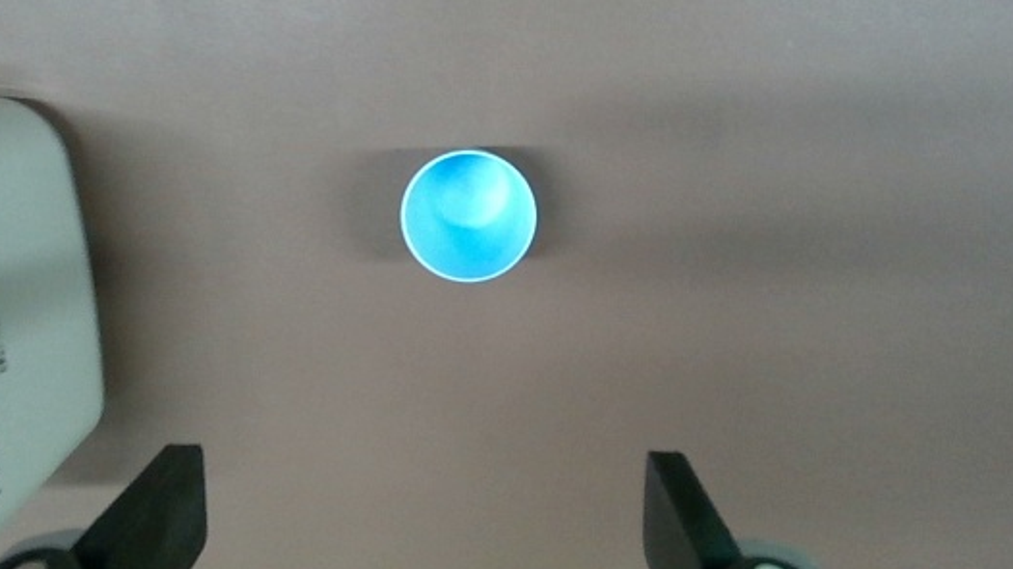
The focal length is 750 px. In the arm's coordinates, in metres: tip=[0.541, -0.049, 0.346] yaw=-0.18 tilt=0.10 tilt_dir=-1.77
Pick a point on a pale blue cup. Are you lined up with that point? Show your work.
Pale blue cup: at (469, 205)
Spot straight below the gripper: (458, 203)
Offset right in the picture: about 0.008 m
Offset up in the picture: about -0.002 m
Picture right, in the arm's axes = (cos(yaw), sin(yaw)) = (cos(-0.18), sin(-0.18)) = (0.984, -0.179)
Picture up, in the arm's axes = (-sin(yaw), cos(yaw)) = (0.179, 0.984)
Move = offset right * picture right + offset up * picture up = 0.008 * (0.984, -0.179) + (-0.002) * (0.179, 0.984) = (0.008, -0.003) m
Goal = tip + move = (0.541, -0.049) + (0.008, -0.003) = (0.549, -0.052) m
Distance to move = sqrt(0.008^2 + (-0.003)^2) = 0.009 m
Lined up (within 0.02 m)? 0.009 < 0.02, so yes
